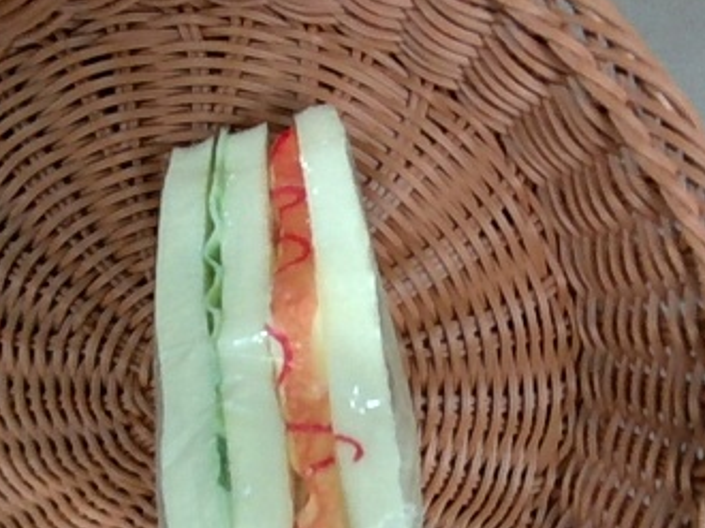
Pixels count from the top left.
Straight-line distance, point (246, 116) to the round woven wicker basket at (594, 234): 3.9 inches.
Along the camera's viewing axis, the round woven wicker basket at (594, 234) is 8.8 inches out.
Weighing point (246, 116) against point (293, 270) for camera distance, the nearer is point (293, 270).
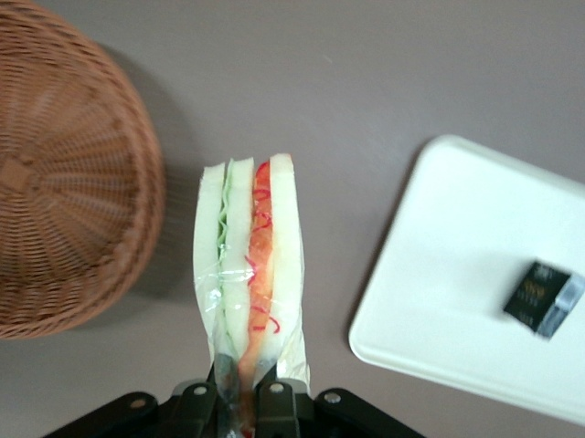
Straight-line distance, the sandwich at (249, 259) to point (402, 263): 11.6 inches.
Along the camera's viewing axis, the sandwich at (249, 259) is 5.3 inches out.
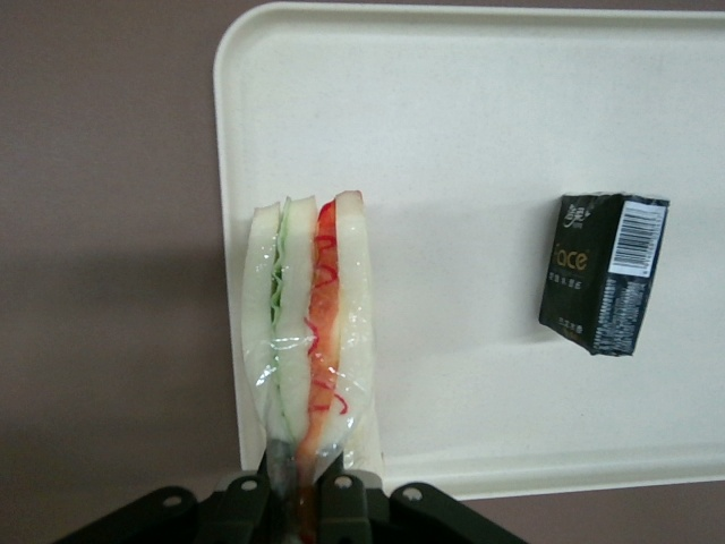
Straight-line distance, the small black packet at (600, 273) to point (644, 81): 4.6 inches.
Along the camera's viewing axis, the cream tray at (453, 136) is 9.3 inches out.
